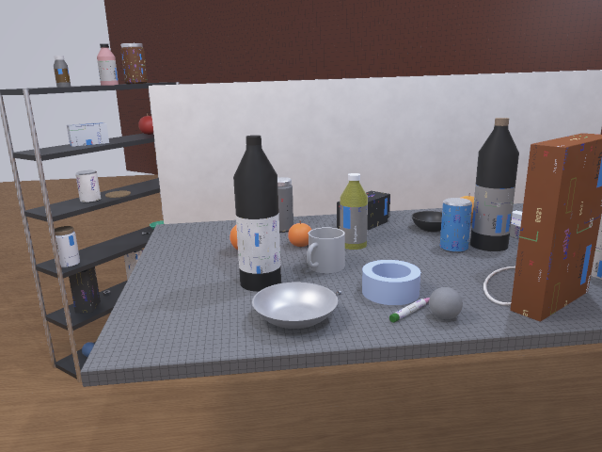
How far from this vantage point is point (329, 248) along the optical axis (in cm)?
105.1

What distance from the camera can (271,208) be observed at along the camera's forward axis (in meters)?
0.94

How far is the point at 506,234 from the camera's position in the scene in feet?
3.84

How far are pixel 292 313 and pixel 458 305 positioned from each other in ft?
0.96

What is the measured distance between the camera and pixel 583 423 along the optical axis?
60.43 inches

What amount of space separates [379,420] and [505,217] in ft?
2.60

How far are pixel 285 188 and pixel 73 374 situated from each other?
45.25 inches

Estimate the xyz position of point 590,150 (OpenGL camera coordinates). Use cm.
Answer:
(48.0, 12.6, -81.6)

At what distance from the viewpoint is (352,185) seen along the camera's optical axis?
1177mm

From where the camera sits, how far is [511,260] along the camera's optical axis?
1122mm

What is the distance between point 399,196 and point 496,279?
0.74m

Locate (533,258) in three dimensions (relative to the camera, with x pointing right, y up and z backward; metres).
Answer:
(0.397, -0.055, -0.836)

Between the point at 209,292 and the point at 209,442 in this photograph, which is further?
the point at 209,442

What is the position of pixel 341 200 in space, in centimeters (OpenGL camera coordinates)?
(10.0, 6.4, -118.9)

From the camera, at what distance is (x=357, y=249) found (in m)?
1.21

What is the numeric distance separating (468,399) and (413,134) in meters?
0.92

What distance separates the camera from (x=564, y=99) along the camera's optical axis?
1.71 m

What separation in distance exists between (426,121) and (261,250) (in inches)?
37.83

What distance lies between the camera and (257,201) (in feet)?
3.04
